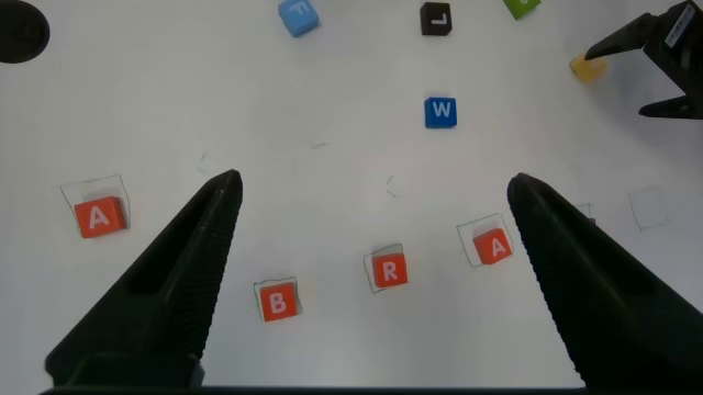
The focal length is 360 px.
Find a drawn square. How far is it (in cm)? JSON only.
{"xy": [645, 198], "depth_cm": 43.2}
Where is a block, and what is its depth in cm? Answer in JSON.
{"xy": [99, 213], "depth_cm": 29.8}
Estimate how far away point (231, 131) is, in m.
0.340
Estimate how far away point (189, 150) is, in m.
0.331
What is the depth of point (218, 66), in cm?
34.2
